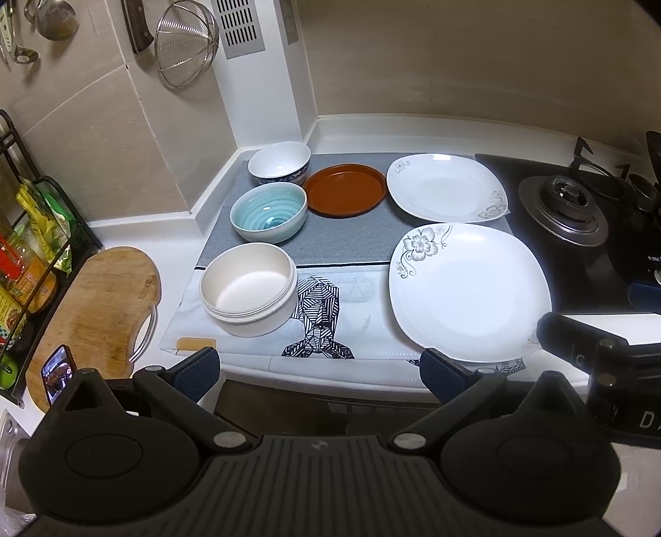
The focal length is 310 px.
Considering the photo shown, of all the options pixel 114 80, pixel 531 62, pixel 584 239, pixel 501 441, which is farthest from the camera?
pixel 531 62

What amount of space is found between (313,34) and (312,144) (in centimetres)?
25.9

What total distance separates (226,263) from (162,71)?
0.305 metres

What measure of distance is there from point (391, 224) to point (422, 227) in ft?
0.207

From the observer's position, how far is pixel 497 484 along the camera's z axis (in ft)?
0.133

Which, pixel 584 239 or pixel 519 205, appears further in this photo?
pixel 519 205

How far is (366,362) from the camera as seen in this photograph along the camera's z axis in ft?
1.044

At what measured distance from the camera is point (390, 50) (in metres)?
0.507

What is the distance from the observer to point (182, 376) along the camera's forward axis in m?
0.100

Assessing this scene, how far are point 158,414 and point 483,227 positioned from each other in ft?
1.424

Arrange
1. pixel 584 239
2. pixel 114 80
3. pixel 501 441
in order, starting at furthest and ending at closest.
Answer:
pixel 584 239
pixel 114 80
pixel 501 441

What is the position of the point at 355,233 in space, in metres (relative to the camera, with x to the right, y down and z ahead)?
(0.048, -0.066, 0.456)

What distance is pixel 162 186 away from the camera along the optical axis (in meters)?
0.432

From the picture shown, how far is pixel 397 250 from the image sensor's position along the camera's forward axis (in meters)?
0.383

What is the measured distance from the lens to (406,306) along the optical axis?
1.121 feet

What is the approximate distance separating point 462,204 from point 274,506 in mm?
512

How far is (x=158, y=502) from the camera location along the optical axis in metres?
0.037

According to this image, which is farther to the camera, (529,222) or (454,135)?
(454,135)

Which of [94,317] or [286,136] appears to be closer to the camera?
[94,317]

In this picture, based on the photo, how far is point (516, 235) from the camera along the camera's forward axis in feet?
1.336

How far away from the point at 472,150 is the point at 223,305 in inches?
23.51

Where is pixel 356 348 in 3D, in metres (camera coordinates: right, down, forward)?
(0.036, 0.078, 0.331)

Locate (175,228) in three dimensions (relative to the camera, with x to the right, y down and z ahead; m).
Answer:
(-0.258, -0.085, 0.489)
